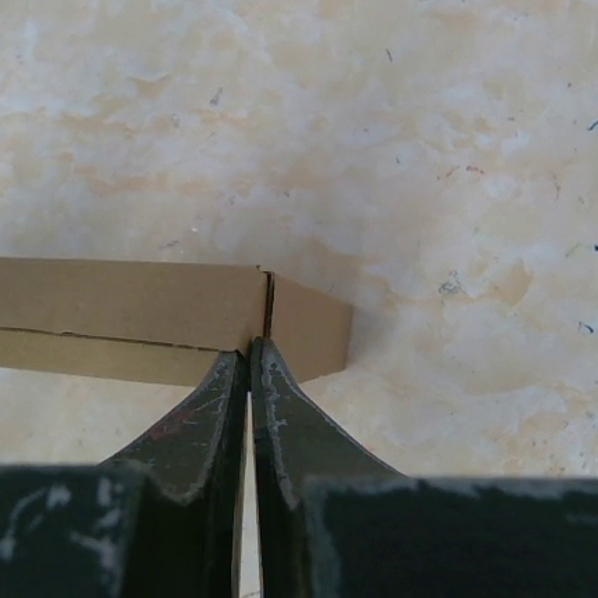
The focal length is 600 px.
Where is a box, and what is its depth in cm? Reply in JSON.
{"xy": [114, 320], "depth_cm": 15.3}
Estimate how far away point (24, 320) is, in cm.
15.8
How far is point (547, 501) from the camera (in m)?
0.032
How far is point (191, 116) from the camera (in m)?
0.318
